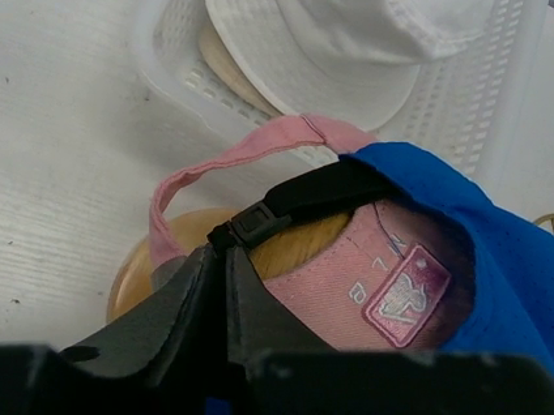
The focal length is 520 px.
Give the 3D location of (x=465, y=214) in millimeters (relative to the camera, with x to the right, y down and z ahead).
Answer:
(57, 2, 161)

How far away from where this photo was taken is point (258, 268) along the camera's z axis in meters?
0.15

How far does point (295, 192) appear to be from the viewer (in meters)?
0.16

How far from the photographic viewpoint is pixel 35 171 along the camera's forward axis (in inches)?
13.08

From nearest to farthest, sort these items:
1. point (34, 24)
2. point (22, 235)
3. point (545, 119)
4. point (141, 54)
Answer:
point (141, 54) → point (22, 235) → point (34, 24) → point (545, 119)

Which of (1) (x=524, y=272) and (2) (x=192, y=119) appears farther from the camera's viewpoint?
(2) (x=192, y=119)

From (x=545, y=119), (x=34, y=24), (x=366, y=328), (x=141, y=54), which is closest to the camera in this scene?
(x=366, y=328)

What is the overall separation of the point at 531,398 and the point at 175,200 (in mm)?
349

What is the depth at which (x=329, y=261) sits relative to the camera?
0.505 feet

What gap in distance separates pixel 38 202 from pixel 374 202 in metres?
0.25

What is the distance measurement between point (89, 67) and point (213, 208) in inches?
5.37

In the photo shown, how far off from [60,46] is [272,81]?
0.15 meters

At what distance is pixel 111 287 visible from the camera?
33.7 centimetres

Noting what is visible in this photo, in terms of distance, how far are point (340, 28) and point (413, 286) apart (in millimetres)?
227

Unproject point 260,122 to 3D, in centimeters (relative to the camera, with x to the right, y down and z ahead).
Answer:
(-1.3, -6.8, 40.9)

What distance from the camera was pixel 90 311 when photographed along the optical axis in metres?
0.33

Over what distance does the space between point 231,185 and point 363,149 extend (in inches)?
9.08

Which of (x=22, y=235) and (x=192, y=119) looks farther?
(x=22, y=235)

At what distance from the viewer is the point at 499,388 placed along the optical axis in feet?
0.11

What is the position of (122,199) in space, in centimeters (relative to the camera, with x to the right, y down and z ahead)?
(-10.9, -0.6, 35.5)

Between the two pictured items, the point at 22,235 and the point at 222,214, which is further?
the point at 222,214

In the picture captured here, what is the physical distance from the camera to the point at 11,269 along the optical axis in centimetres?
31.6

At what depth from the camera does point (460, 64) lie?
1.495 feet
